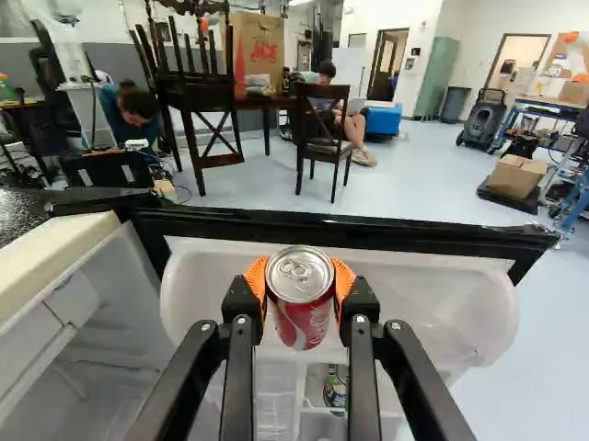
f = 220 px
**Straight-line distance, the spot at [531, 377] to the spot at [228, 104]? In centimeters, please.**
231.6 centimeters

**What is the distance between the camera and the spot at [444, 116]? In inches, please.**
248.4 inches

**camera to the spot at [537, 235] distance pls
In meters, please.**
0.233 meters

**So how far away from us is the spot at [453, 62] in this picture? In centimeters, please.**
585.2 centimeters

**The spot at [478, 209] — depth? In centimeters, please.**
201.1 centimeters

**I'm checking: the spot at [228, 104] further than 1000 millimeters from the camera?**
Yes

